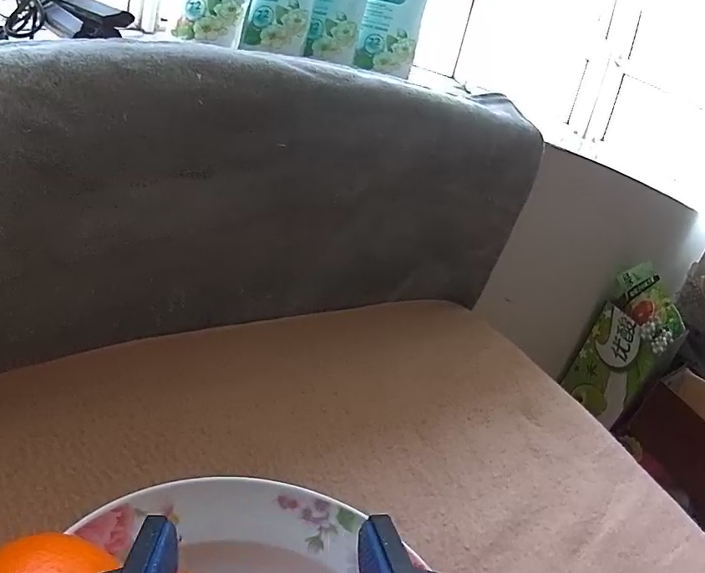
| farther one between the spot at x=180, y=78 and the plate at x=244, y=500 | the spot at x=180, y=78 |
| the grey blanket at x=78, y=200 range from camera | 218 mm |
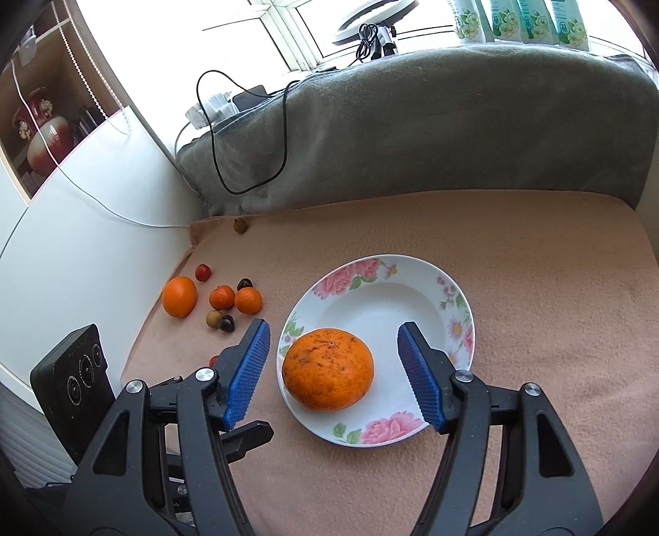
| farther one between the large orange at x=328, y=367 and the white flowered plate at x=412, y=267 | the white flowered plate |
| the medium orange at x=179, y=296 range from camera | 378 mm |
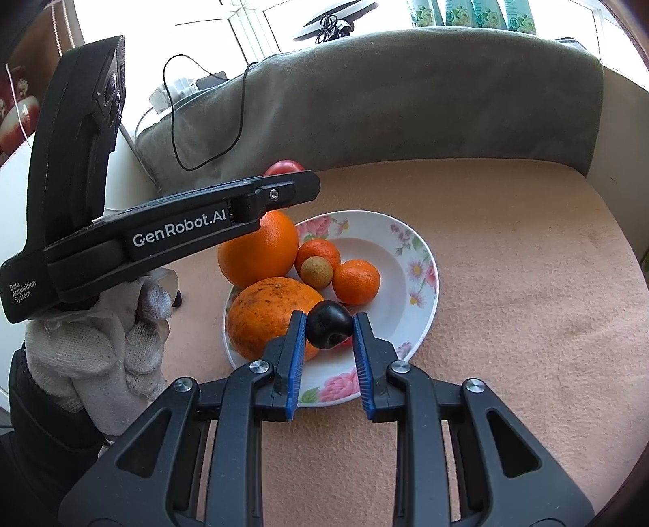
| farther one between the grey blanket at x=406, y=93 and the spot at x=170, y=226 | the grey blanket at x=406, y=93 |
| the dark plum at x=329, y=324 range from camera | 112 mm |
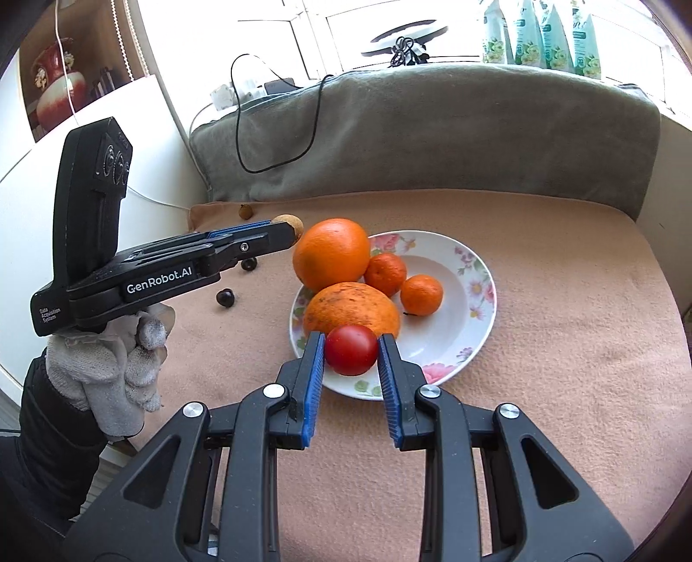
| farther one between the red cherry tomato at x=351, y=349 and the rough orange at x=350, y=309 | the rough orange |
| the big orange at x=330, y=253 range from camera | 215 mm |
